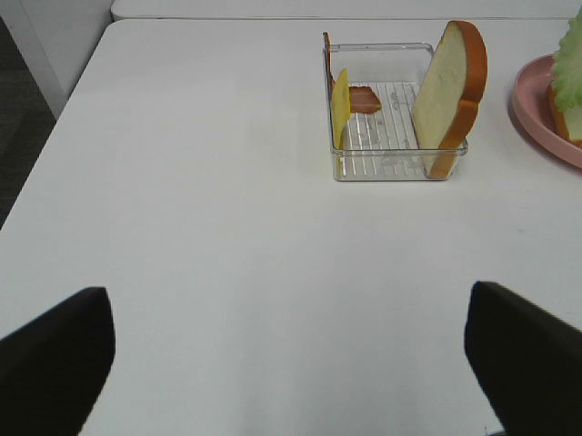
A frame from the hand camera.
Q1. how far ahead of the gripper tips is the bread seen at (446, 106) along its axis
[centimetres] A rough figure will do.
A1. 34cm

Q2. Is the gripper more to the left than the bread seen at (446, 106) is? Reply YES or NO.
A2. YES

